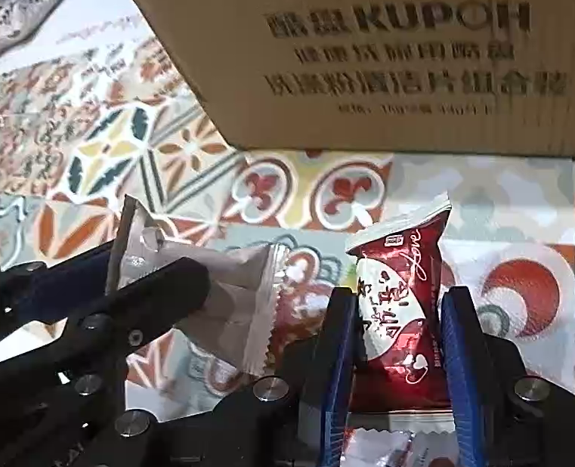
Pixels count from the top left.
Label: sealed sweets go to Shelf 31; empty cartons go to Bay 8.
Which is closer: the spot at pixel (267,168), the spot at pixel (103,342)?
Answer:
the spot at pixel (103,342)
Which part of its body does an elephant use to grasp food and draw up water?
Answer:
An elephant uses its trunk to grasp food and draw up water.
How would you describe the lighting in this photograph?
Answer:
Bright enough to see clearly
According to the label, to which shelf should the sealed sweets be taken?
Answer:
The sealed sweets should be taken to Shelf 31.
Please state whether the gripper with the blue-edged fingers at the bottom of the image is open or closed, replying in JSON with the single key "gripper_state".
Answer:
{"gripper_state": "open"}
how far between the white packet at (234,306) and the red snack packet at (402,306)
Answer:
roughly 7.8 centimetres
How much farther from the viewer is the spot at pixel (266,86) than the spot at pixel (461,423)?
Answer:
roughly 13.1 centimetres
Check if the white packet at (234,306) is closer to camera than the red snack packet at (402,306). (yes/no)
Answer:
no
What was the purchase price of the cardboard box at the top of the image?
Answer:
Cannot be determined from the photo
